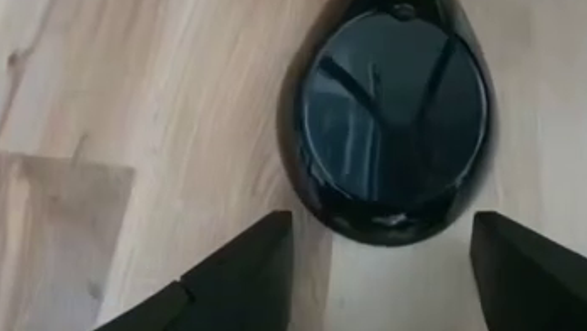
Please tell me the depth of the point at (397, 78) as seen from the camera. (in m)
0.108
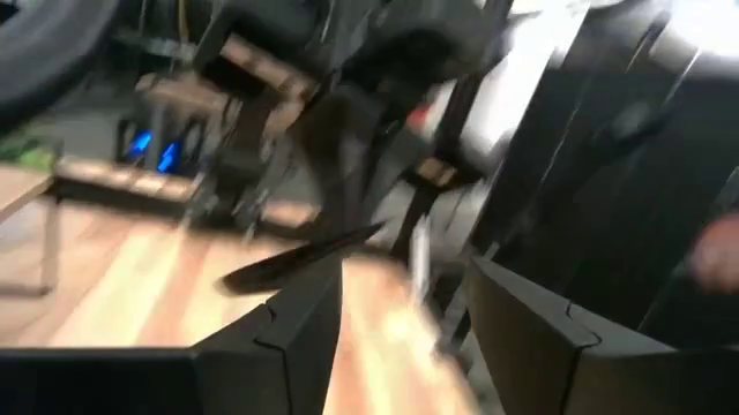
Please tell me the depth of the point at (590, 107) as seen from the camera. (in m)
2.478
